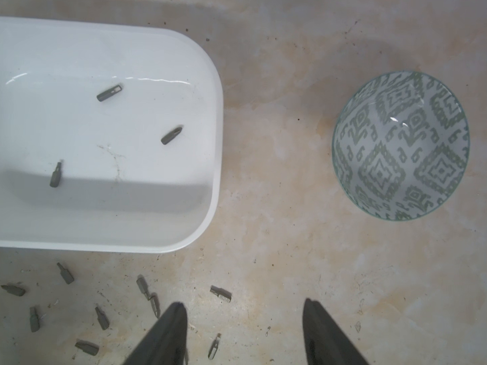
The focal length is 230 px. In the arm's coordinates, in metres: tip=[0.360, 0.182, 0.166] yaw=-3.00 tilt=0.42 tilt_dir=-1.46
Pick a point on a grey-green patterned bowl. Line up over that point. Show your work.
Grey-green patterned bowl: at (401, 137)
Spot straight below the gripper: (245, 216)
Error right in the image ≈ 0.160 m
Error up in the image ≈ 0.080 m
Image right, in the arm's axes = (cos(yaw), sin(yaw)) = (cos(-3.00), sin(-3.00)) = (-0.990, -0.141)
Image up, in the arm's axes = (-sin(yaw), cos(yaw)) = (0.141, -0.990)
Move = error right × image right + error up × image up = 0.160 × (-0.990, -0.141) + 0.080 × (0.141, -0.990) = (-0.147, -0.102) m
New position = tip + move = (0.360, 0.182) + (-0.147, -0.102) = (0.213, 0.080) m
Length of the move = √((-0.147)² + (-0.102)²) = 0.179 m
Lined up to begin with (within 0.02 m)? 0.179 ≥ 0.02, so no
